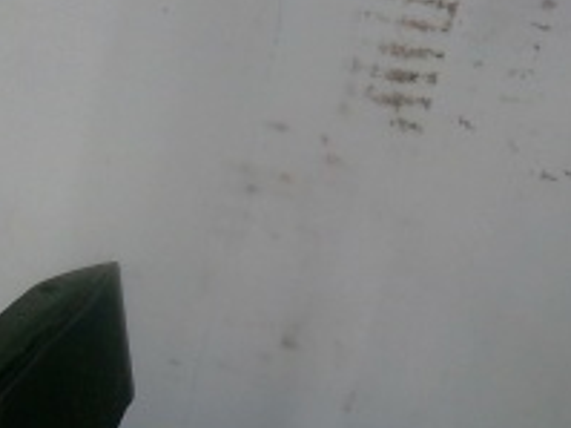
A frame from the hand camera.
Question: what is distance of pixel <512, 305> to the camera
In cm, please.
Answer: around 27.4 centimeters

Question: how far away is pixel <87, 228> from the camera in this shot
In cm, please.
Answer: around 30.9 centimeters

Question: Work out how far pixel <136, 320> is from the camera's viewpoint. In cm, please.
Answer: around 30.5 centimeters

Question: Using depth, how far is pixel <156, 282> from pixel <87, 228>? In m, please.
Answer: around 0.043 meters

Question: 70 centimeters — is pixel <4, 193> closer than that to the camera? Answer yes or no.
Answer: yes

